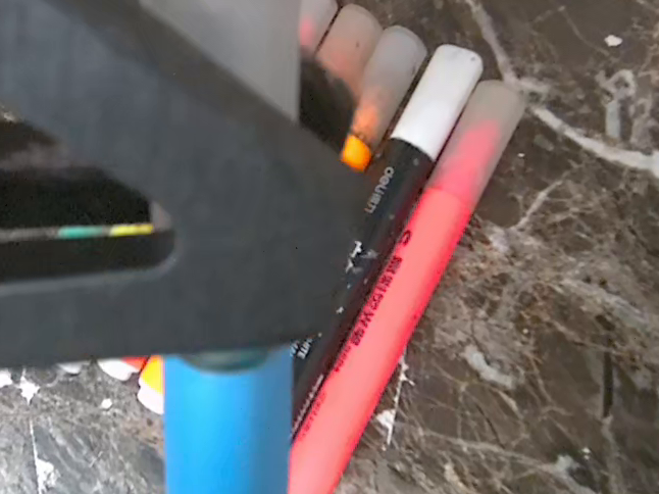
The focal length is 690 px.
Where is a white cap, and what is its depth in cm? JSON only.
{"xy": [453, 69], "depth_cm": 20.5}
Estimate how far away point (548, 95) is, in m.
0.212
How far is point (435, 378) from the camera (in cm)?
20.3
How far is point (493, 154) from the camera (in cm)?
20.2
